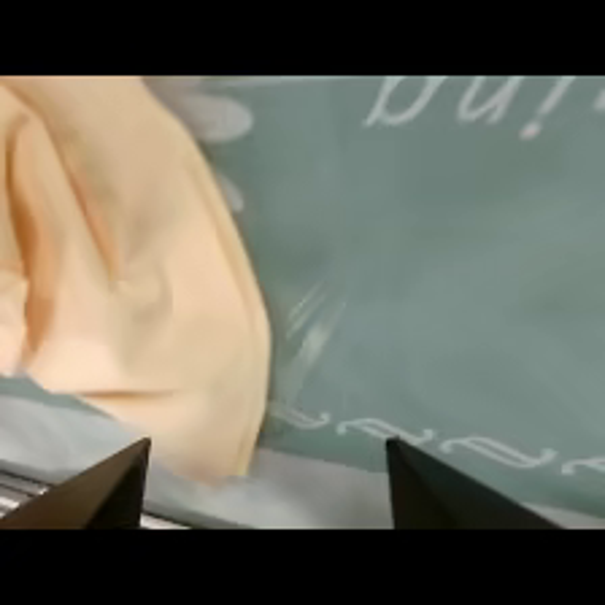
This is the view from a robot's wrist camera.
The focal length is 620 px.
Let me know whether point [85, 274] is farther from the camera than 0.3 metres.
no
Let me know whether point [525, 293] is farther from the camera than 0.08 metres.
yes
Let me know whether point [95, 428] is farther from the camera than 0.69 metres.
no
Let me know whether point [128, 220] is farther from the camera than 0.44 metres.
no
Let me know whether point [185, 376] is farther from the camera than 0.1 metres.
yes
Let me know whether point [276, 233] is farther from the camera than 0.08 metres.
yes
